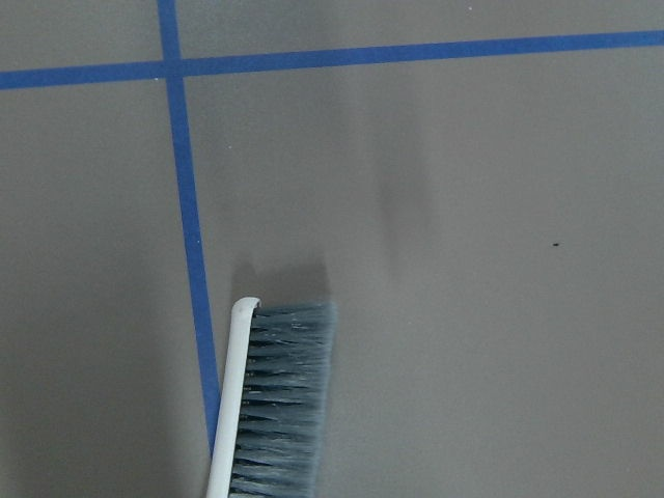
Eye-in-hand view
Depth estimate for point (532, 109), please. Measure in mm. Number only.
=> 311
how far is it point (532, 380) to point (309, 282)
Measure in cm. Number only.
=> 16.0
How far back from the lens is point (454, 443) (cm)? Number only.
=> 30.7
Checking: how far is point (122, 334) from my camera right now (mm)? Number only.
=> 280
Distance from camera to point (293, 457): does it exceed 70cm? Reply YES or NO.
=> NO
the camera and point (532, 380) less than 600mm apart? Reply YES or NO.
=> YES
